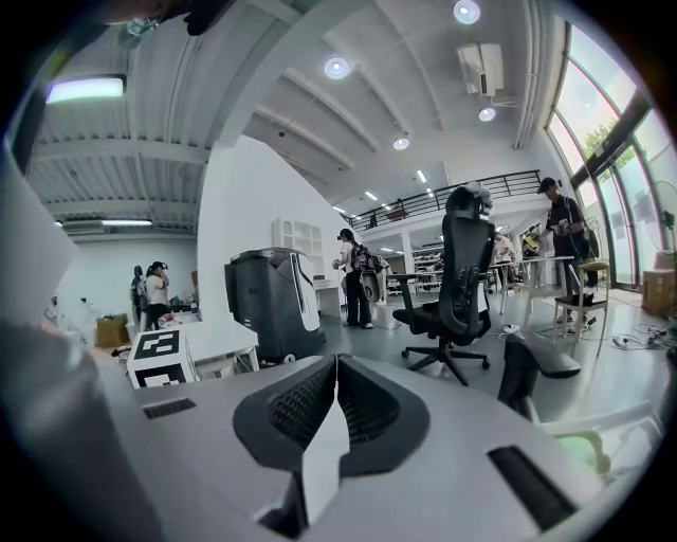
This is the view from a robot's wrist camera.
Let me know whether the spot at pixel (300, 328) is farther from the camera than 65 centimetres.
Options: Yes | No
Yes
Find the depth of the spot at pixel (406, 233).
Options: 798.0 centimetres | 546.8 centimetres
546.8 centimetres
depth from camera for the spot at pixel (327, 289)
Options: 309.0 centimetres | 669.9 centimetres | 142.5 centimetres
309.0 centimetres
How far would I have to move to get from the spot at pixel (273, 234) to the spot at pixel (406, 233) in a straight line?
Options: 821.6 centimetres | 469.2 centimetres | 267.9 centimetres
469.2 centimetres
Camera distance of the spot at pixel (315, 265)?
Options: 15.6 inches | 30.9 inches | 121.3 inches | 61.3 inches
121.3 inches
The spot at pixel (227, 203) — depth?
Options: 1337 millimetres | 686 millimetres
1337 millimetres
